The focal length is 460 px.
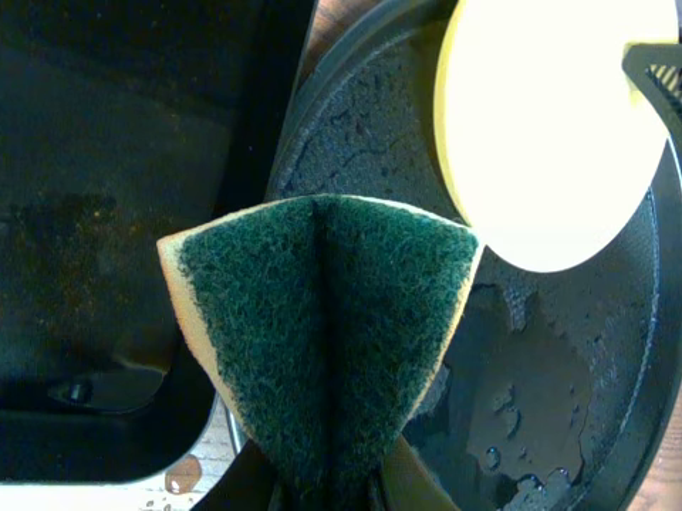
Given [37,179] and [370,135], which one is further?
[370,135]

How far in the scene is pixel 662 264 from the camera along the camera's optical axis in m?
0.36

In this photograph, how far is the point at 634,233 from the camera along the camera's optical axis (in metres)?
0.34

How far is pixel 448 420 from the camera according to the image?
10.19 inches

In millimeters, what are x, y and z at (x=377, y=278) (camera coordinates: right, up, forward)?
(6, -4, 78)

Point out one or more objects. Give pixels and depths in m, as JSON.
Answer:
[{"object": "folded sponge", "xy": [321, 327], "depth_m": 0.078}]

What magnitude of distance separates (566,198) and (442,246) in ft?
0.74

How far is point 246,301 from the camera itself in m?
0.07

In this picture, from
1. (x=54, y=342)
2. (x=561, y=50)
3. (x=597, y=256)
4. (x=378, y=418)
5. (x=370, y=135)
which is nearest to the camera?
(x=378, y=418)

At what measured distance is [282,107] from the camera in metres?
0.17

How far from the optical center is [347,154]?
0.21 meters

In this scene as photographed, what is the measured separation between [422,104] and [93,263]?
0.560ft

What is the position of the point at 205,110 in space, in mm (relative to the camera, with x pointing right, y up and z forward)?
(-54, 58, 180)

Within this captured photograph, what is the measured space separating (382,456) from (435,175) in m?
0.19

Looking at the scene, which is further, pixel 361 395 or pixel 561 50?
pixel 561 50

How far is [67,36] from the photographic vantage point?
0.508ft

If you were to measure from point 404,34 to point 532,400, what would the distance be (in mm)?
230

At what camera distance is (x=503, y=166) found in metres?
0.24
